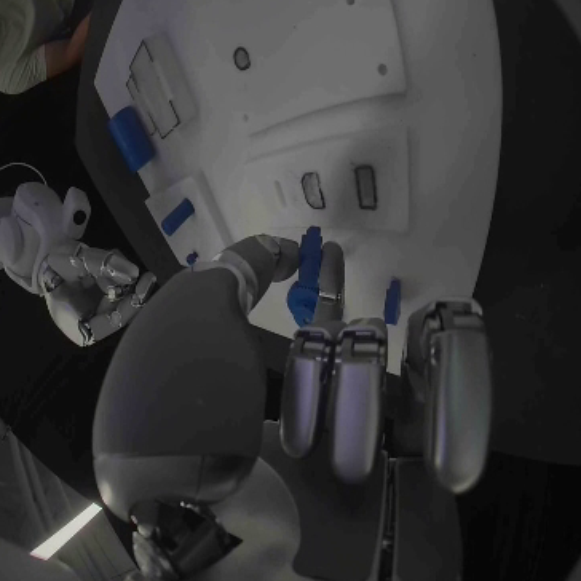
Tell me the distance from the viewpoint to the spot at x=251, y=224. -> 20.8 centimetres
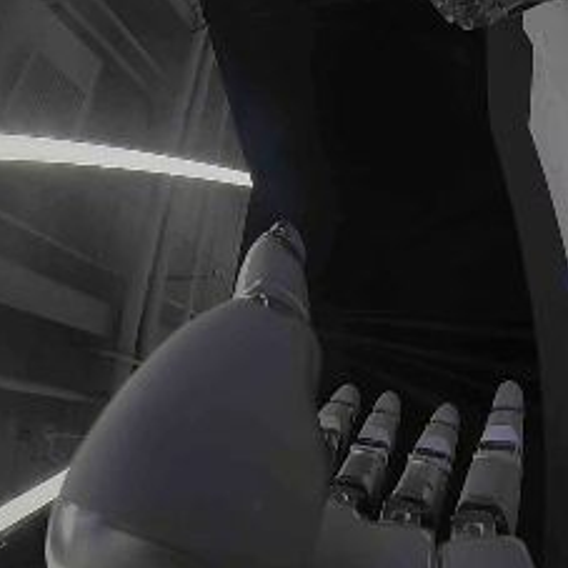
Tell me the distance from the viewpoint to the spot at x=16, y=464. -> 205.3 centimetres
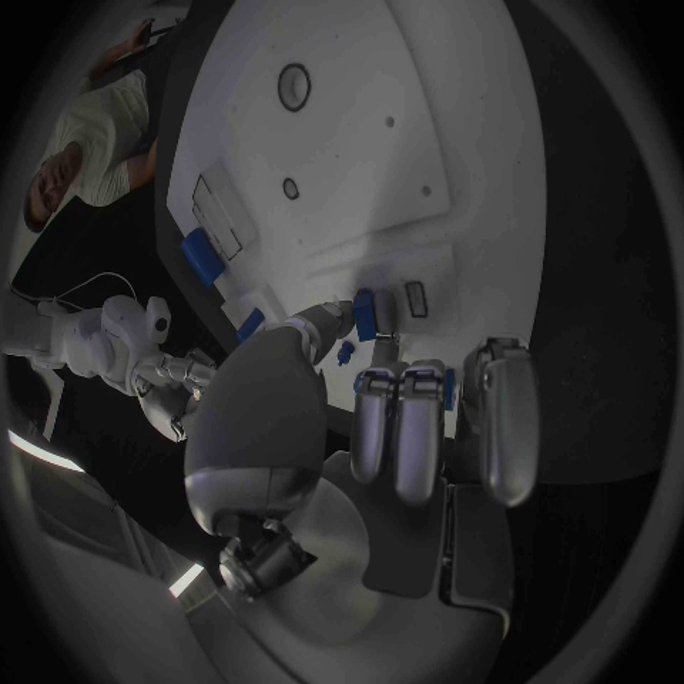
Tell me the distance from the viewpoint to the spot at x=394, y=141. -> 6.9 centimetres
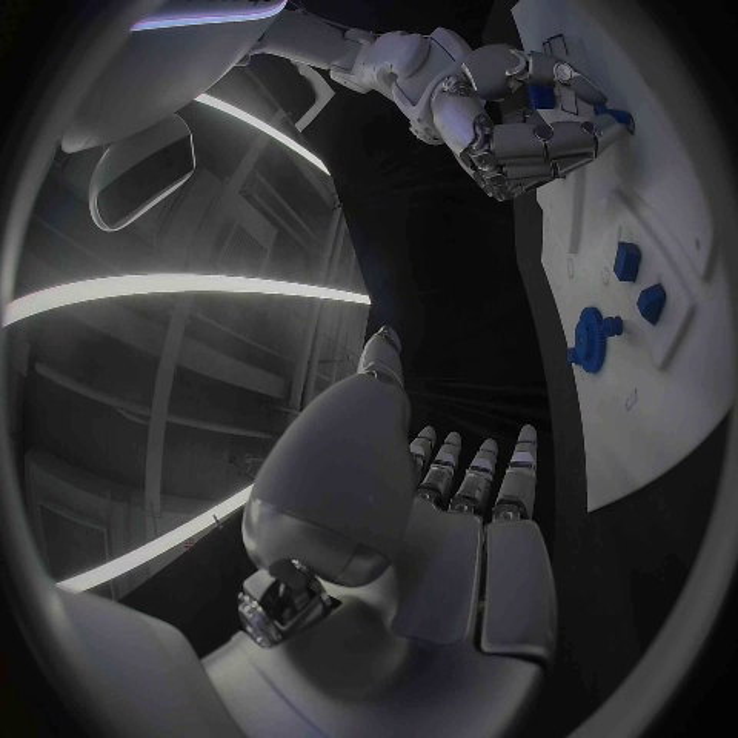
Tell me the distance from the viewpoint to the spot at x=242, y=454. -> 240.7 centimetres
